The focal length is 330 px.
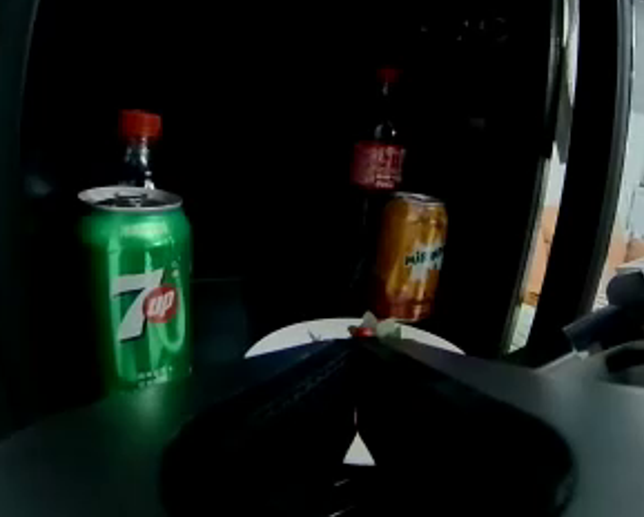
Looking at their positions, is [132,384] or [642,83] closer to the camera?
[132,384]

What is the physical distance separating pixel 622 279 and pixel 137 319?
237 millimetres

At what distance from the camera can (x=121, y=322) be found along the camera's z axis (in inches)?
5.85

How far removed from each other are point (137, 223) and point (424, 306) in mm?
241

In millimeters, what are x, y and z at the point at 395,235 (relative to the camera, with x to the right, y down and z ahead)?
(62, -19, 282)

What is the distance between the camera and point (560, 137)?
0.240 meters

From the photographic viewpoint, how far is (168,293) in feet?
0.522

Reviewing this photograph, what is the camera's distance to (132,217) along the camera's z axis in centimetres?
14.2

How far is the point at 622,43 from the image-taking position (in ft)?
0.504

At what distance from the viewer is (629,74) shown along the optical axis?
0.164 meters

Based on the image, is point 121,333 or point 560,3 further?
point 560,3

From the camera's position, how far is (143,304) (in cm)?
15.2

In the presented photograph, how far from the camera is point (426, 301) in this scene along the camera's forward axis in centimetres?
29.9

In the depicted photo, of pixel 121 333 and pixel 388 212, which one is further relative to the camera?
pixel 388 212

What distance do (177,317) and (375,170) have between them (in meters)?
0.220

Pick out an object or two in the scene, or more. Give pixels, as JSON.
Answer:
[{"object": "plate", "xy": [295, 342]}]

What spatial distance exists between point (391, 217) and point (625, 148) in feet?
0.642

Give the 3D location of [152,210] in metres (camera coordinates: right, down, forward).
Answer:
(-0.079, -0.019, 0.148)
